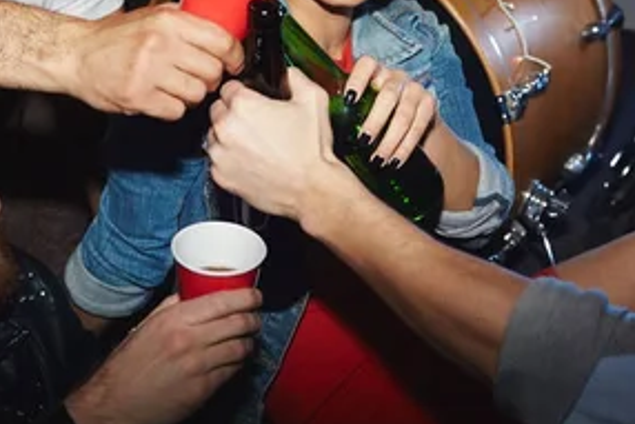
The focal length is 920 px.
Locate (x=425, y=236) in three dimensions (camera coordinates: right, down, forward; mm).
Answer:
(208, 46, 1796)

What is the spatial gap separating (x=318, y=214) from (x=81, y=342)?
4.01ft

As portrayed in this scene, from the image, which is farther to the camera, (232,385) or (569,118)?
(569,118)

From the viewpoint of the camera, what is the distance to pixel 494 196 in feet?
8.86

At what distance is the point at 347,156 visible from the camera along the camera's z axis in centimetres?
216

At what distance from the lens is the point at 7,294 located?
2400 millimetres

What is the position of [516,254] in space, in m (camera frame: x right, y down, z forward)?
(0.98, 0.21, 4.59)

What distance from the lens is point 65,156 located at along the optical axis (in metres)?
5.05

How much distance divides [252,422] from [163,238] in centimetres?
81

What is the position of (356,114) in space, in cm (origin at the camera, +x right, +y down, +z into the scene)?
(9, -23, 213)

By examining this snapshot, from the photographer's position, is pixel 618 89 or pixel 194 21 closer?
pixel 194 21

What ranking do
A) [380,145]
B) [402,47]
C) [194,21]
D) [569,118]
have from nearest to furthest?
[194,21] < [380,145] < [402,47] < [569,118]

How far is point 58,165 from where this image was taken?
5.01 metres

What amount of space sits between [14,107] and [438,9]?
2.44 meters

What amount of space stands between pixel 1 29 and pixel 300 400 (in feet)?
5.19

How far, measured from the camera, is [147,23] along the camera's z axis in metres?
1.67

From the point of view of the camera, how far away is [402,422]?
9.03 feet

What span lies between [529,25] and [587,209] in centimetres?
162

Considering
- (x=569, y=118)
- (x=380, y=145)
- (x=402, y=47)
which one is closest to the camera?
(x=380, y=145)

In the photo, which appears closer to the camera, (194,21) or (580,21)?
(194,21)

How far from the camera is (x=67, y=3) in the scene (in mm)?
3356

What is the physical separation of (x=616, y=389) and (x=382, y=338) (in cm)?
117

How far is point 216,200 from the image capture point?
2694 mm
